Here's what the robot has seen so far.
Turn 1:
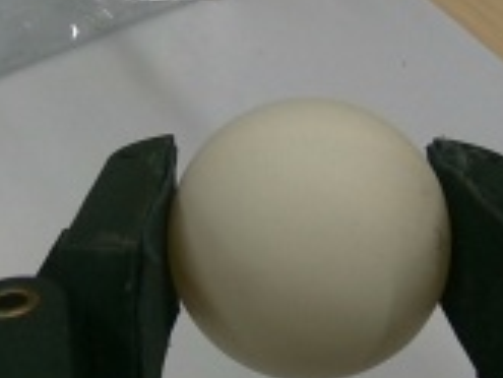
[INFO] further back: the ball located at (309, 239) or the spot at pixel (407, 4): the spot at pixel (407, 4)
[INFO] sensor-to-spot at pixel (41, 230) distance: 25.4 cm
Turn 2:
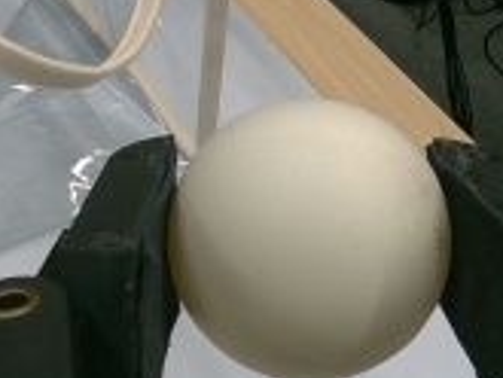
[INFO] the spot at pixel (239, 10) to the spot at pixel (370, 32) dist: 113.4 cm
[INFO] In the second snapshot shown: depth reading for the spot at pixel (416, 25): 159.6 cm
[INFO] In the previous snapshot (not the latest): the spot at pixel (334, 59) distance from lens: 32.6 cm
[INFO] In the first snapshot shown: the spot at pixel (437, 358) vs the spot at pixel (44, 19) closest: the spot at pixel (437, 358)
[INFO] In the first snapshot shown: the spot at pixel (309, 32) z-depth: 33.5 cm
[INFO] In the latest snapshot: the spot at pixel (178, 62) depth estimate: 40.8 cm
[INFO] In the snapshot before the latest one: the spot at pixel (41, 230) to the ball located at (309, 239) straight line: 20.4 cm
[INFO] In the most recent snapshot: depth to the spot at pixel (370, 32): 153.8 cm
